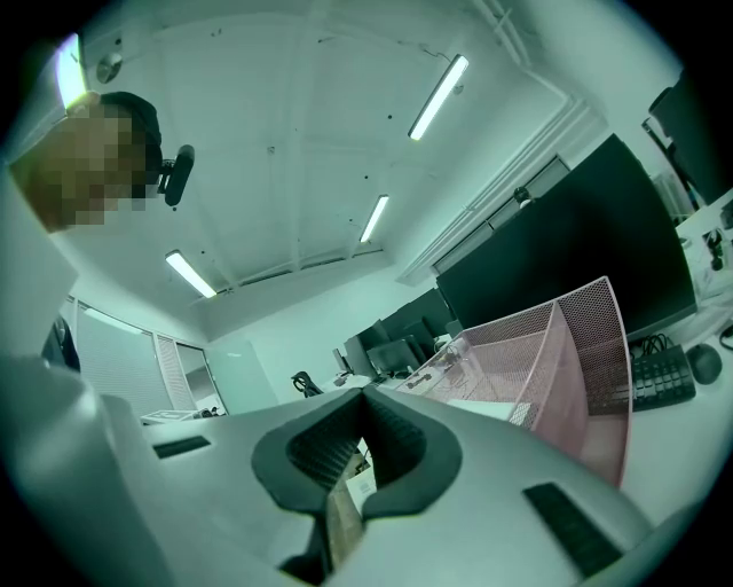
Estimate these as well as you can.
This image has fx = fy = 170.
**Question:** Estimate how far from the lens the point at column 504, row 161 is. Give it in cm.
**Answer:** 174.8

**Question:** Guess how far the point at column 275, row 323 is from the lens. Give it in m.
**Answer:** 3.086

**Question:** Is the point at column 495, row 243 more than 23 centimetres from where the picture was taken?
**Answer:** Yes.

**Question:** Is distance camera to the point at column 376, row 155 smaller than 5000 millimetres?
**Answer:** Yes.

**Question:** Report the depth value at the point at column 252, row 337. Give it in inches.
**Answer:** 112.0

